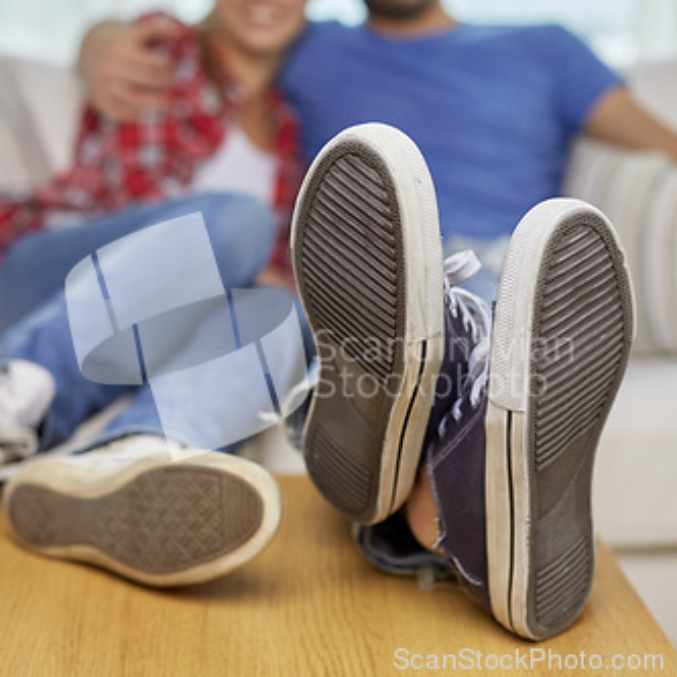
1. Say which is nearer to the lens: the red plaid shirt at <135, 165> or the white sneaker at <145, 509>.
Closer: the white sneaker
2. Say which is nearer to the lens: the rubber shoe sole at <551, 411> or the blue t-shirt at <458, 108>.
Closer: the rubber shoe sole
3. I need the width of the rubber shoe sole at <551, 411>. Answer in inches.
About 3.4 in, judging by the image.
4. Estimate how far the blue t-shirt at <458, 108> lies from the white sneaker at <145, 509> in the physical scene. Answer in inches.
Around 35.8 in, point to point.
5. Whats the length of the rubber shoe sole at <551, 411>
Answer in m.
About 0.327 m.
